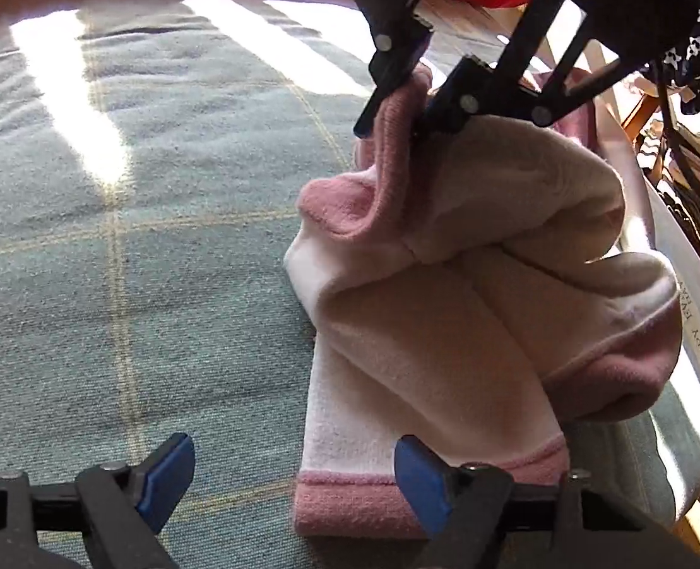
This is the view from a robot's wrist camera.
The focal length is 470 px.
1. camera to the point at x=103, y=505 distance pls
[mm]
71 millimeters
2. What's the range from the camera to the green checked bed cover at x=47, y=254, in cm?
21.0 centimeters
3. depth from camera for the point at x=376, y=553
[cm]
18.6 centimeters
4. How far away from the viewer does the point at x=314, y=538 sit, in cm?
18.2 centimeters
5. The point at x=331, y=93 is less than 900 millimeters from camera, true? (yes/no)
yes
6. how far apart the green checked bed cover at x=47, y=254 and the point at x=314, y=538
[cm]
19.5 centimeters
